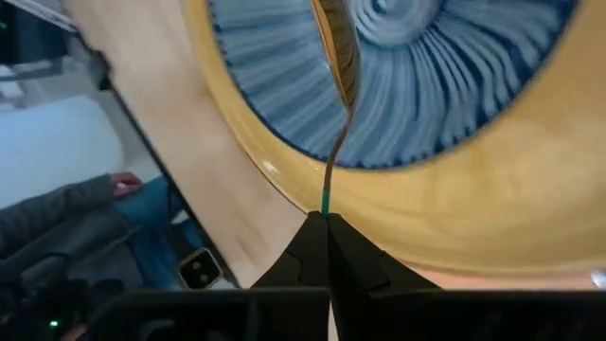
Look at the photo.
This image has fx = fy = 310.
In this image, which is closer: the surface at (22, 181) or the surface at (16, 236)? surface at (16, 236)
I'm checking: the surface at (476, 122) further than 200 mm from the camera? Nope
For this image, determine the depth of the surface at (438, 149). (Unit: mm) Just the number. 97
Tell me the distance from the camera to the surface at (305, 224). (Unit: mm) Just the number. 94
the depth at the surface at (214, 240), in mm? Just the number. 372
